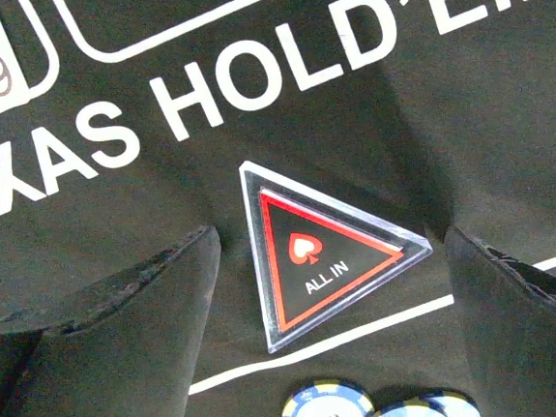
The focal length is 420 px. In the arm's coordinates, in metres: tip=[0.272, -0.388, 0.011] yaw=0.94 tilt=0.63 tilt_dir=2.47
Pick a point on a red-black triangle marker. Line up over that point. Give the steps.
Red-black triangle marker: at (324, 253)
Spot straight below the gripper: (332, 235)
Offset right in the image ≈ -0.003 m
Offset up in the image ≈ -0.006 m
Image right, in the arm's axes = (cos(yaw), sin(yaw)) = (cos(0.94), sin(0.94)) = (0.590, 0.808)
Image up, in the arm's axes = (-sin(yaw), cos(yaw)) = (-0.808, 0.590)
Move = offset right × image right + offset up × image up = -0.003 × (0.590, 0.808) + (-0.006) × (-0.808, 0.590) = (0.003, -0.006) m
Target = tip + move = (0.272, -0.388) + (0.003, -0.006) = (0.275, -0.394) m
Distance to move = √(0.003² + (-0.006)²) = 0.007 m
Lined up to begin with (within 0.02 m)? 0.007 < 0.02, so yes
